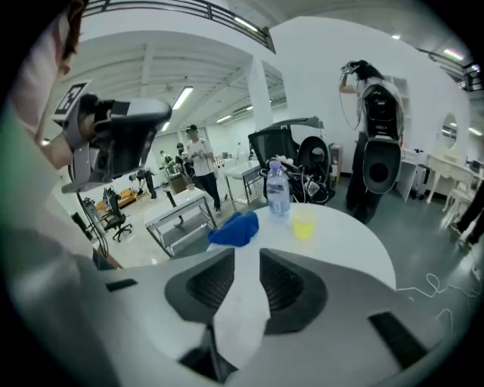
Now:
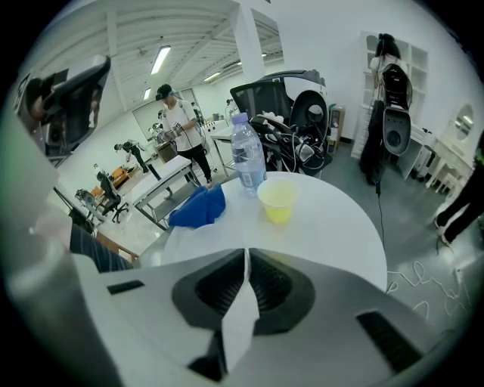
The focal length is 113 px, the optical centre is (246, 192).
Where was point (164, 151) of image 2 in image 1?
[175, 181]
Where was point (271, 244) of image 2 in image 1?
[300, 254]
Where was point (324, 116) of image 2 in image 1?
[326, 157]
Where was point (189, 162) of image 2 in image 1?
[203, 194]
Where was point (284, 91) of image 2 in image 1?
[291, 137]
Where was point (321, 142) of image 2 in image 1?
[325, 179]
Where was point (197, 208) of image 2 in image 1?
[238, 228]
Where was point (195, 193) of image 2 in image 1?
[234, 216]
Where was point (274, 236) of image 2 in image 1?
[301, 248]
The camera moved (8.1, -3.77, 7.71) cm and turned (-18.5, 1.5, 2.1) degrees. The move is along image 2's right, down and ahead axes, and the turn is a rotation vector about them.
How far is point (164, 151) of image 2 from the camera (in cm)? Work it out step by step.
Match in image 1: (175, 181)
Lens distortion: too large to triangulate
Depth by eye ≈ 241.1 cm
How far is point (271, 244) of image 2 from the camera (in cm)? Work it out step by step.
Match in image 1: (300, 254)
Lens distortion: too large to triangulate
Depth by eye ≈ 20.0 cm
